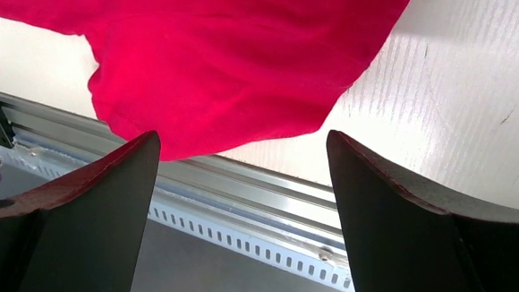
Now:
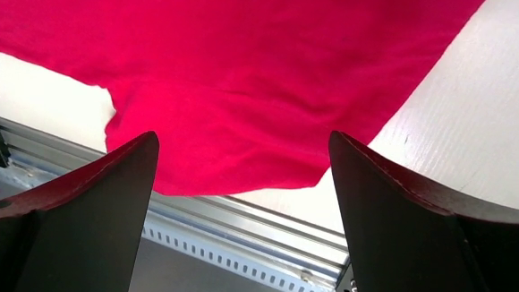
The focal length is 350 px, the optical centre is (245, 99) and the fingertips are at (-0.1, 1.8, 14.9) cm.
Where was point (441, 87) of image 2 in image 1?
out of view
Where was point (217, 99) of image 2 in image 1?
[196, 29]
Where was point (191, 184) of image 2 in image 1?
[182, 143]
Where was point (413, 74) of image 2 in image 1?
out of view
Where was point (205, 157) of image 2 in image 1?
[192, 106]
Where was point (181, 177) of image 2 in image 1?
[170, 137]
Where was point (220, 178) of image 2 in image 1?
[211, 132]
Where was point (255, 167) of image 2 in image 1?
[248, 113]
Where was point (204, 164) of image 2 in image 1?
[192, 116]
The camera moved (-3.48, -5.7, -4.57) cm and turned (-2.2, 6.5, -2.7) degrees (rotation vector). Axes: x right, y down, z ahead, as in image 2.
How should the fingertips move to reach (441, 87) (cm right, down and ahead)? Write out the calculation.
In image 1: out of view, so can't triangulate
Depth by eye ≈ 21.1 cm
Right of the camera ≈ 12.0 cm
Down from the camera ≈ -0.8 cm
Offset = (right, down, depth) - fingertips = (12.0, -0.8, 21.1) - (-0.1, 1.8, 14.9) = (12.1, -2.6, 6.2) cm
Between the fingers? no
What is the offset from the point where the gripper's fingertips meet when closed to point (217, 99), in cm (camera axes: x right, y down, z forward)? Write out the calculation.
In image 1: (196, 29)
Lens distortion: small
Without the rotation = (196, 29) rotated by (2.2, -6.5, 2.7) degrees = (158, 10)
Shift in y = 10 - 99 = -89 px
Pixels from centre = 10 - 99 = -89 px
Depth = (focal length · move down - pixels from centre · move ahead) / shift = (350 · (-5.7) - (-89) · (-4.57)) / (-89) = (-1995 - 406.73) / (-89) = -2401.73 / (-89) = 27.0 cm
Right of the camera = (x - centre x) · depth / focal length = (217 - 245) · 27.0 / 350 = -2.2 cm
Down from the camera = (y - centre y) · depth / focal length = (99 - 99) · 27.0 / 350 = 0.0 cm
Offset = (right, down, depth) - fingertips = (-2.2, 0.0, 27.0) - (-0.1, 1.8, 14.9) = (-2.1, -1.8, 12.1) cm
Between the fingers? no
